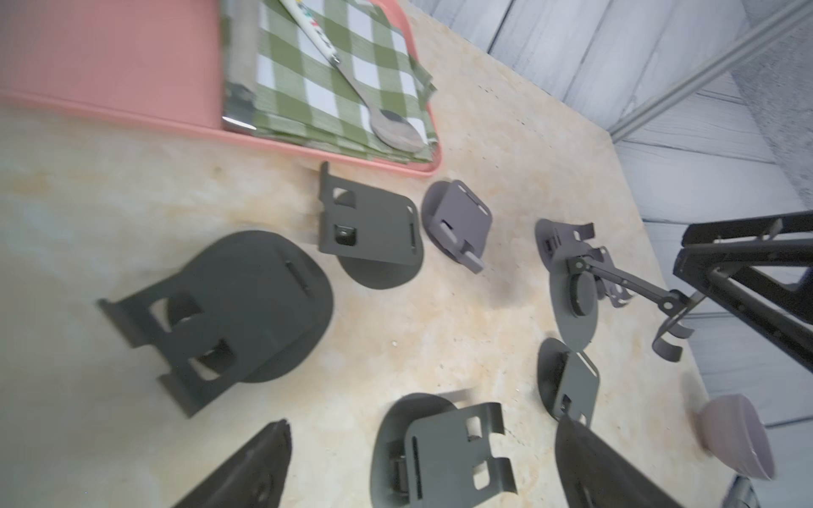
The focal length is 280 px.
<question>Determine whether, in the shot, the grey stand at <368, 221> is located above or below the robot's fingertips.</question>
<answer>In the shot, the grey stand at <368, 221> is above the robot's fingertips.</answer>
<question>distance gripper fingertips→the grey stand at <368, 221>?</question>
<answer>About 0.145 meters straight-line.</answer>
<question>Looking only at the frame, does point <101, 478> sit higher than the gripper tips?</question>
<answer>No.</answer>
